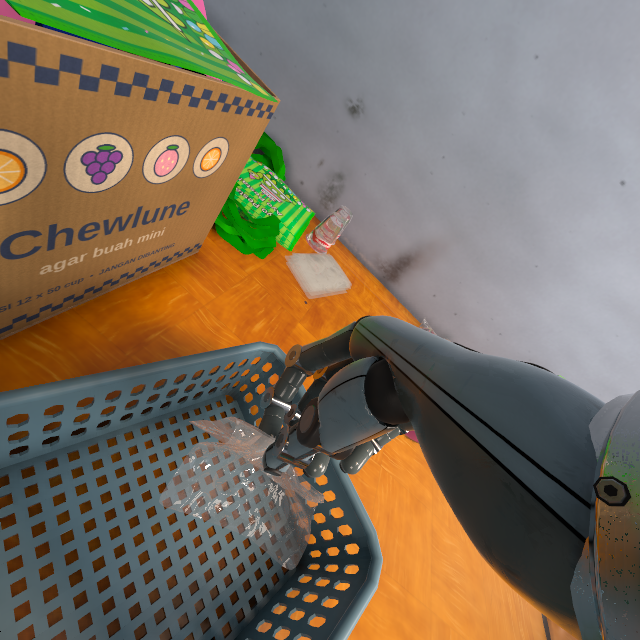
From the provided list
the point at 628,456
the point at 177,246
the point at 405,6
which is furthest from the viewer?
the point at 405,6

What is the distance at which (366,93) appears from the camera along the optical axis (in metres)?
0.630

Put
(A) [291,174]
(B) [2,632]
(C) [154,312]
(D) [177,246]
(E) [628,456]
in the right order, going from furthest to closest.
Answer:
(A) [291,174] → (D) [177,246] → (C) [154,312] → (B) [2,632] → (E) [628,456]

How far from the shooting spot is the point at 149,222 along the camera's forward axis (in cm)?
28.4

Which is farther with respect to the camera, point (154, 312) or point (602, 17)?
point (602, 17)

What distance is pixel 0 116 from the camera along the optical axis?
0.131 m

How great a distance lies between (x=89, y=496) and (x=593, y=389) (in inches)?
42.69

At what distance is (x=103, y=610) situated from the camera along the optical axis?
200 mm

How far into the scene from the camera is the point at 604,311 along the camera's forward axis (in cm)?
68.3

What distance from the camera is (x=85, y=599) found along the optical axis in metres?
0.197

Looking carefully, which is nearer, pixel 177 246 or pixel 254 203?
pixel 177 246

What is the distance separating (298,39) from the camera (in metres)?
0.623

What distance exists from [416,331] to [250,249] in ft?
1.526

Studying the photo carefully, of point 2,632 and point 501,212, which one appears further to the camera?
point 501,212

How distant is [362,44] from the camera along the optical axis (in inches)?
23.31

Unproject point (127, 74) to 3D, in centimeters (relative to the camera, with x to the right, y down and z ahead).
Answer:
(-10.8, -13.8, 16.1)

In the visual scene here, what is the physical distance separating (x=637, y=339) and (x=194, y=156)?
99.7 cm

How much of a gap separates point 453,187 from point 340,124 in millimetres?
303

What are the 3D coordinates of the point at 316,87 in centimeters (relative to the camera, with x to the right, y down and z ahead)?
(-0.8, -53.2, 65.5)

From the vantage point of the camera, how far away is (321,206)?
784 mm

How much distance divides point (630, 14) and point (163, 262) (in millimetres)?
830

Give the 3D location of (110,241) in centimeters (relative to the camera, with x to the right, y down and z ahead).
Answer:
(-18.9, -7.1, 25.9)

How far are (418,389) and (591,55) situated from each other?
0.777 meters
